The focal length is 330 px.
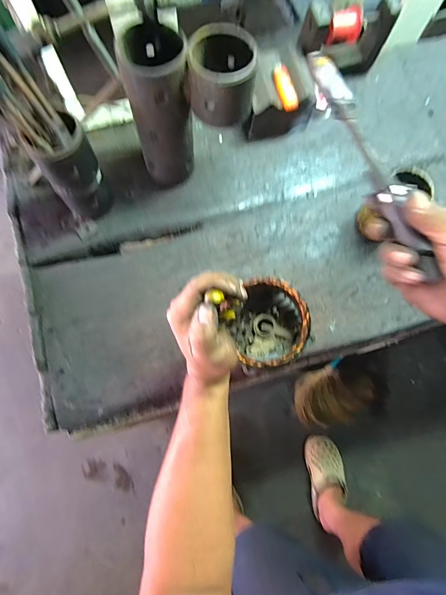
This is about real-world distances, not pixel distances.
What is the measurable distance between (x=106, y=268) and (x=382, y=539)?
2.684ft

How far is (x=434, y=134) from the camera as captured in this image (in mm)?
676

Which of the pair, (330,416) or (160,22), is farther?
(330,416)

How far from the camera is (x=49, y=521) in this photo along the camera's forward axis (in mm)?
1176

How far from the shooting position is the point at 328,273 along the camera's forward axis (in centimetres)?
59.5

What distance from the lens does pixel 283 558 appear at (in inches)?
25.75

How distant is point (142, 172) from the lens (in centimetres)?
63.4

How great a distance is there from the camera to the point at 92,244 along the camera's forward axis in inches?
23.36

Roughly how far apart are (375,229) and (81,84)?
0.638 meters

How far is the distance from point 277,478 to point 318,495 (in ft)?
0.520

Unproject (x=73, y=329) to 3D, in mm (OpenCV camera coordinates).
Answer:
(-253, 54, 559)

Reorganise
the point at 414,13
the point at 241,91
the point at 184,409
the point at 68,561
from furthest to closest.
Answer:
the point at 68,561 → the point at 414,13 → the point at 241,91 → the point at 184,409

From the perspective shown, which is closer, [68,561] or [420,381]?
[68,561]

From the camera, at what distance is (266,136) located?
655 mm

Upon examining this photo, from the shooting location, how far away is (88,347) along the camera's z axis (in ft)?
1.819

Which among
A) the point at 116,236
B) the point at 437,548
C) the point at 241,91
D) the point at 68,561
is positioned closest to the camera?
the point at 241,91

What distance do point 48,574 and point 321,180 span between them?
151.5cm

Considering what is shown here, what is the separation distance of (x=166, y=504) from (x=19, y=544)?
1201mm

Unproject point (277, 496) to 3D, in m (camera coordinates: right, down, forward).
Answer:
(0.203, 0.739, 1.230)

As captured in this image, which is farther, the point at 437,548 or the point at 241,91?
the point at 437,548

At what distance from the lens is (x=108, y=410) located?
1.720ft

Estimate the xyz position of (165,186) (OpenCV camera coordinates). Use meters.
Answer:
(-0.108, -0.210, 0.623)

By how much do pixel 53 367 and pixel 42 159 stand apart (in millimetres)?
314
